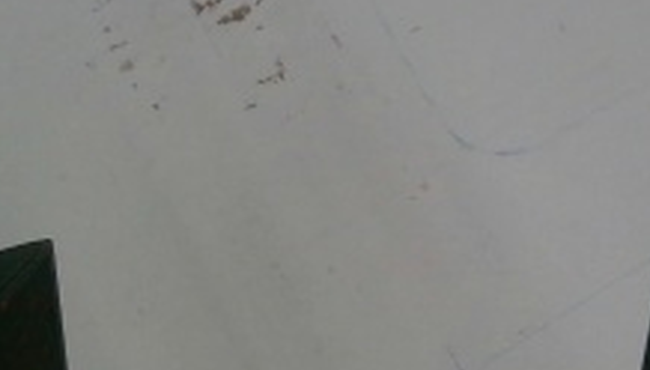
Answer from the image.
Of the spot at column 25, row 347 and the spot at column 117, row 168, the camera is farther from the spot at column 117, row 168.
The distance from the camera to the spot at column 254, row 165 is 28.5 cm.
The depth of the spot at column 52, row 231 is 26.3 cm.
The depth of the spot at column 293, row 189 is 28.6 cm.
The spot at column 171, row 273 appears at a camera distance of 26.7 cm.
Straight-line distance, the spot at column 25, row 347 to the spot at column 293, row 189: 21.0 cm.
